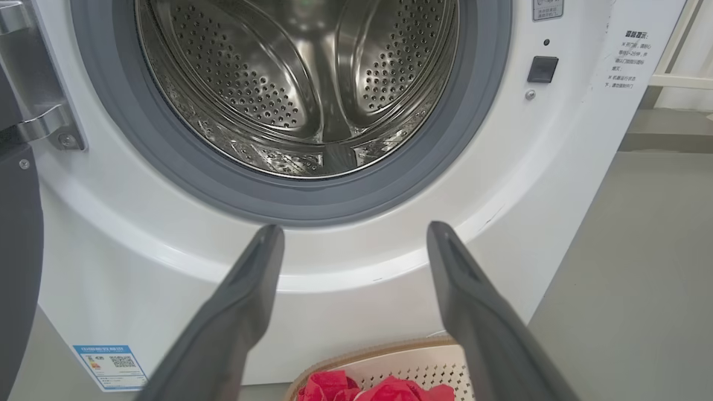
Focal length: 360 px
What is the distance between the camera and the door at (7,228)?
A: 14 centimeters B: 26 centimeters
B
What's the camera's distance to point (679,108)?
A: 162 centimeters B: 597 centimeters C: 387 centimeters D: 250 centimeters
A
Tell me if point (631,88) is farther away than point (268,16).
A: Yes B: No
B
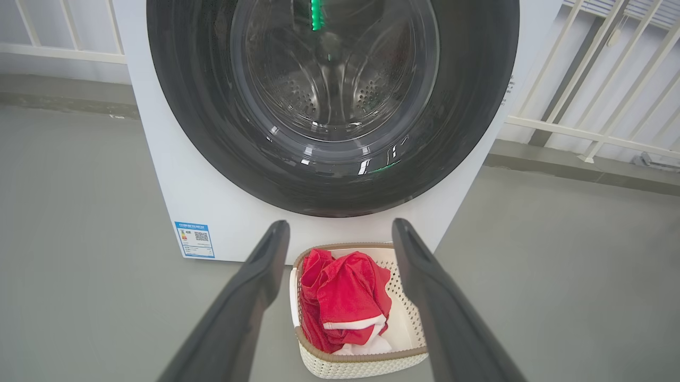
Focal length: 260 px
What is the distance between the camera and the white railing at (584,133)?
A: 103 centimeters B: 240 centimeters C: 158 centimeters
C
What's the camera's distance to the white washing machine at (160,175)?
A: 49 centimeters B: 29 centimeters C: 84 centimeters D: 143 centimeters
A
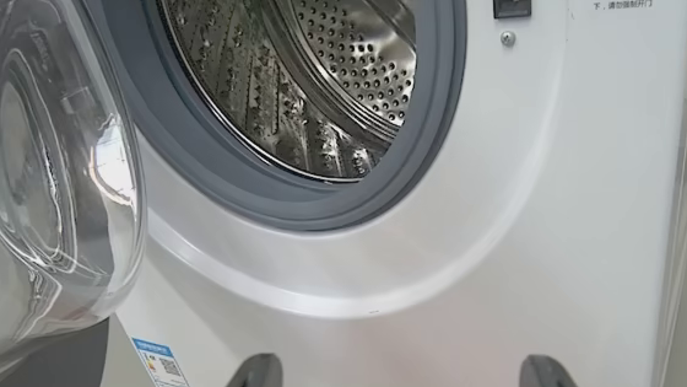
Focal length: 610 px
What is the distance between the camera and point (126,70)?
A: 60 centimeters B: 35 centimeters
A
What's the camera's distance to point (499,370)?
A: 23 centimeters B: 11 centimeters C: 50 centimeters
C
